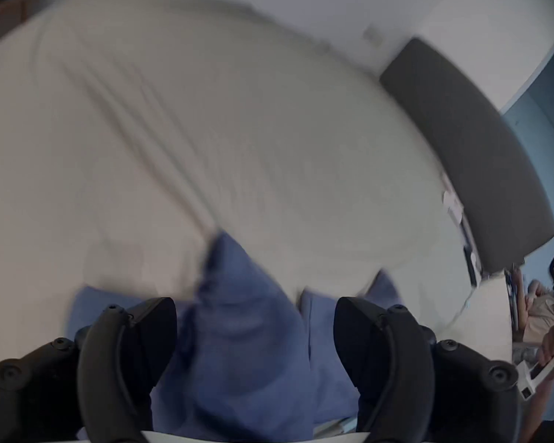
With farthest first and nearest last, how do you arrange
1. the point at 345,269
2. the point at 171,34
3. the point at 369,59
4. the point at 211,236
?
1. the point at 369,59
2. the point at 171,34
3. the point at 345,269
4. the point at 211,236

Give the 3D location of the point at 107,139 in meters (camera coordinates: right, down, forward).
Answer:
(-0.189, -0.090, 0.171)

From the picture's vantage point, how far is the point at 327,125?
0.428 m

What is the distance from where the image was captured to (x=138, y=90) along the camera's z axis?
21.9cm

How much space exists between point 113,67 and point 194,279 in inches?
14.26

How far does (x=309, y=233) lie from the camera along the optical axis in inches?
10.36

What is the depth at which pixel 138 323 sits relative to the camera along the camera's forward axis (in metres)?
0.066

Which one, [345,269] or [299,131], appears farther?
[299,131]

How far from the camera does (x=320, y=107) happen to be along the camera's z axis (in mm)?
457

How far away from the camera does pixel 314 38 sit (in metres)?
0.958

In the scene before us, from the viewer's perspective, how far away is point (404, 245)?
381 millimetres

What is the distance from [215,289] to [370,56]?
67.27 inches

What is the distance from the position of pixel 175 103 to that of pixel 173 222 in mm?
186

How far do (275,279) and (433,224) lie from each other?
1.944 feet

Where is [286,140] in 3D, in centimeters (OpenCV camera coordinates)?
(1.7, -13.0, 32.4)

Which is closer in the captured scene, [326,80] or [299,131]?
[299,131]

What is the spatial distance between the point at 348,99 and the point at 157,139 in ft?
2.120

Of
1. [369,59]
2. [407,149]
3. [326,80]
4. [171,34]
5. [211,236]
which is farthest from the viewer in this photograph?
[369,59]

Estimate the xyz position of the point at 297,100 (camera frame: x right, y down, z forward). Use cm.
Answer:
(5.3, -26.9, 41.7)

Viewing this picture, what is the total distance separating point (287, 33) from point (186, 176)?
1.097 m

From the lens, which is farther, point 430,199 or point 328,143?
point 430,199

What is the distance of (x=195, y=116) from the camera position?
25.0cm

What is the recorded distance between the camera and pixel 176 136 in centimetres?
22.2
